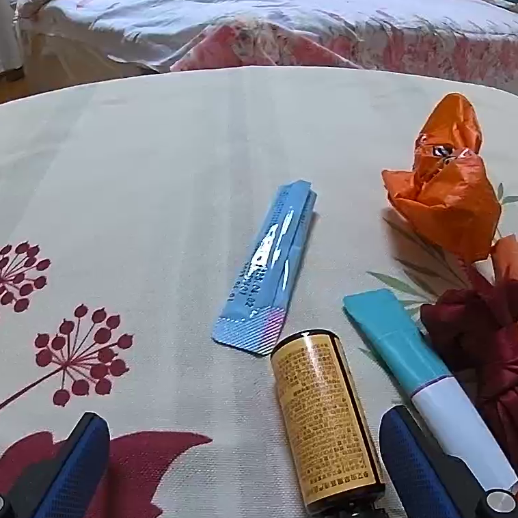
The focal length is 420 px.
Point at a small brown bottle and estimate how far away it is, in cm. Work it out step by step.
Position in the image: (331, 441)
Opposite edges: (293, 460), (371, 438)
Apparent size = √((371 − 293)² + (460 − 438)²) = 81 px
Real size ≈ 2.3 cm
Distance = focal length × real size ÷ apparent size = 420 × 2.3 ÷ 81 = 11.9 cm
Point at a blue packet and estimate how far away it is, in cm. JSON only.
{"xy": [255, 311], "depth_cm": 16.0}
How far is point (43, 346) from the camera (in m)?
0.153
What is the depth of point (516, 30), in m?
0.889
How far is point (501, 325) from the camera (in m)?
0.126
